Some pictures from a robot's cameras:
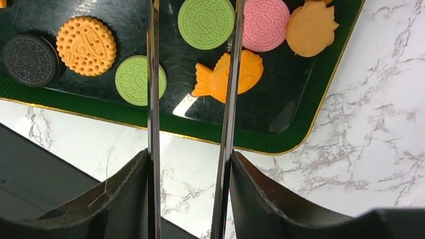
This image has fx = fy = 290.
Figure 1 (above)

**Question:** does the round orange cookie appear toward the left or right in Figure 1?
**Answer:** Left

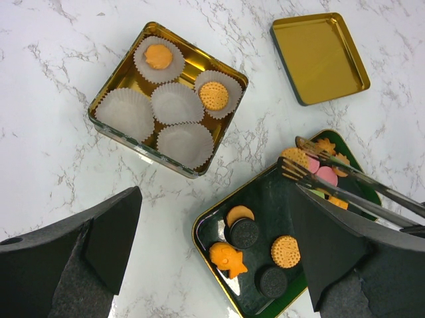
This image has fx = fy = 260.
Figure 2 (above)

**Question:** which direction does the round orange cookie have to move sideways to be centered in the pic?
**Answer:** Left

